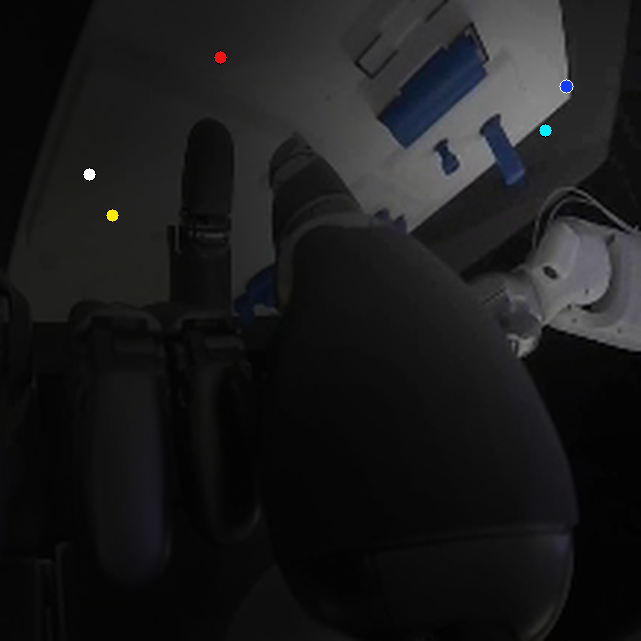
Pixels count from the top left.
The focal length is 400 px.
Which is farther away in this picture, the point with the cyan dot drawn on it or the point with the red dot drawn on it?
The point with the cyan dot drawn on it.

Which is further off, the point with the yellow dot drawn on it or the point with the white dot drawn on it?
The point with the yellow dot drawn on it.

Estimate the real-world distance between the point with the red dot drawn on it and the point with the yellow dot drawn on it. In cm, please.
8.9 cm.

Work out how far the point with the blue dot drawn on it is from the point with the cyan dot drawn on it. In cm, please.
7.0 cm.

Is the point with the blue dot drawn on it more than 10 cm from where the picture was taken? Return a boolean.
True

